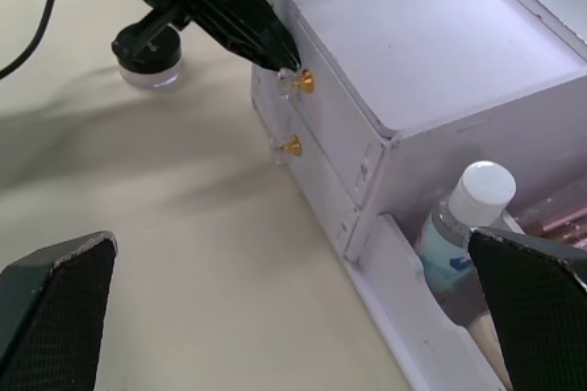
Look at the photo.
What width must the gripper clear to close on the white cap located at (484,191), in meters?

0.021 m

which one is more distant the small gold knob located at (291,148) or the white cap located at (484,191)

The small gold knob

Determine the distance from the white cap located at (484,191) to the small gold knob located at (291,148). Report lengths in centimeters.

13.8 cm

